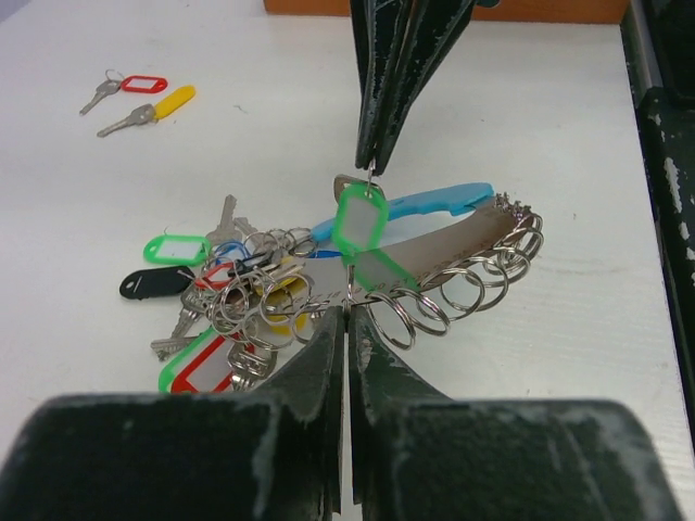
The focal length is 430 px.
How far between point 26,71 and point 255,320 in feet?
1.51

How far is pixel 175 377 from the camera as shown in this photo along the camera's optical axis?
22.2cm

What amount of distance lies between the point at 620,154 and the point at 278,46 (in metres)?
0.32

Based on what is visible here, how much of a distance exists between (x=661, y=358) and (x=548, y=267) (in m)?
0.07

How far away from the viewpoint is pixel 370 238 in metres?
0.16

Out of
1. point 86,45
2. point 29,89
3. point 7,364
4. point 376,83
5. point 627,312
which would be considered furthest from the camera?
point 86,45

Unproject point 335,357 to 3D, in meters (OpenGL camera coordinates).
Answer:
(-0.004, -0.022, -0.097)

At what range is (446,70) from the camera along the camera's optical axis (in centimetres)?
35.9

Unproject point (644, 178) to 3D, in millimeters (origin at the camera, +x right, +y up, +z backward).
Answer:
(186, 52, -268)

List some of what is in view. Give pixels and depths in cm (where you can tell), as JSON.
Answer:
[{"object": "green-tagged key", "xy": [358, 226], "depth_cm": 16.5}, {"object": "keyring", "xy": [456, 241]}]

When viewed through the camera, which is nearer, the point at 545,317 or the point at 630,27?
the point at 545,317

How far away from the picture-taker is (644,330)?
212mm

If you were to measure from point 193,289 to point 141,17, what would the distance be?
0.41 m

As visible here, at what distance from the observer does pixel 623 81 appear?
0.32 m

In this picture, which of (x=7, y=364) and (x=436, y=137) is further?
(x=436, y=137)

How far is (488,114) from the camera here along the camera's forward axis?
320 millimetres

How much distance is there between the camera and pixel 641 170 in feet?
0.89

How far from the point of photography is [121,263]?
0.909 ft
